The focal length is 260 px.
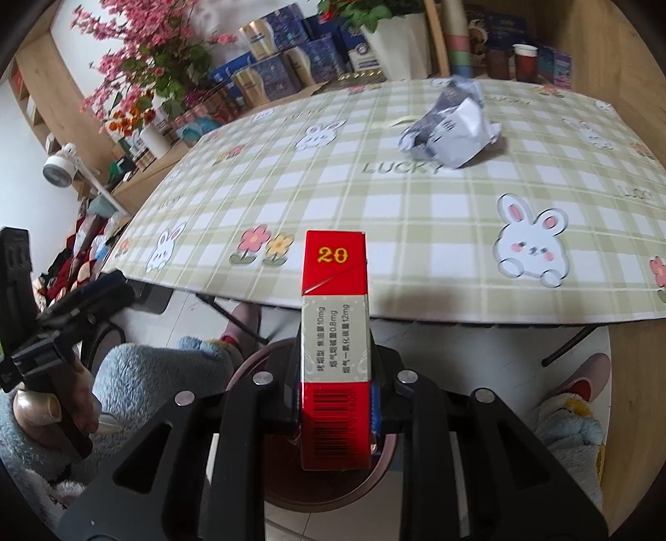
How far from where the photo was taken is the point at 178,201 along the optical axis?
1.421ft

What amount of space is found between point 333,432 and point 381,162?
283 mm

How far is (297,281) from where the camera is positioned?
0.726 ft

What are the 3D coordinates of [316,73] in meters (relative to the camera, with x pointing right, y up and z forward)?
(-0.059, 0.657, 0.690)

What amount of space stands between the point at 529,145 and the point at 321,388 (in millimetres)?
356

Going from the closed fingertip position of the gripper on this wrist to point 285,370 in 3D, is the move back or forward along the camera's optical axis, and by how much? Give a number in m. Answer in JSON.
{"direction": "back", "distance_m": 0.047}

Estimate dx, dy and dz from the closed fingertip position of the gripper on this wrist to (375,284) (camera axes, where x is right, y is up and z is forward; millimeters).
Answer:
(31, 23, 66)

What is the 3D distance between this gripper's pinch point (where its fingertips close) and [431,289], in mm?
88

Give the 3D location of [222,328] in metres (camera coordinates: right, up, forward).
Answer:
(-0.408, -0.227, 0.855)

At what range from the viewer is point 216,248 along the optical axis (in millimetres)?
292

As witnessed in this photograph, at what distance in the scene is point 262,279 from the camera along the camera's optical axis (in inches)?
9.32

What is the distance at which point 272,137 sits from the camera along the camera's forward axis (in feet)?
1.452

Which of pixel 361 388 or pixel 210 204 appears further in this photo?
pixel 210 204

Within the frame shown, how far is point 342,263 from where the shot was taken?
0.098 metres

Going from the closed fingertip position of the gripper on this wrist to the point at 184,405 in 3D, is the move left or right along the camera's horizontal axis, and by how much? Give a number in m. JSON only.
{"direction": "left", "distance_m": 0.046}

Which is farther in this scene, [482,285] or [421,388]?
[482,285]

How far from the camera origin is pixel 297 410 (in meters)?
0.068

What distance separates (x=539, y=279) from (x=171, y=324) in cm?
122.2

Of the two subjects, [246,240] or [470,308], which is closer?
[470,308]

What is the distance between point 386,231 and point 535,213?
14.6 centimetres

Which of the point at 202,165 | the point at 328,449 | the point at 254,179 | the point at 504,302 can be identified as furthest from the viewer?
the point at 202,165

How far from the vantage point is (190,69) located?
2.529 feet

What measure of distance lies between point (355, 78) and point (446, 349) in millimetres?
833

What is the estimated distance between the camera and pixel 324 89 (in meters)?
0.636

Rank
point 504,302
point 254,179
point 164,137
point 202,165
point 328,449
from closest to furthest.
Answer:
point 328,449 < point 504,302 < point 254,179 < point 202,165 < point 164,137

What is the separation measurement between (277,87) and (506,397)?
45.29 inches

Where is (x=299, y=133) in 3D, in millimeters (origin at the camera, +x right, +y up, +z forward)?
(-60, 236, 409)
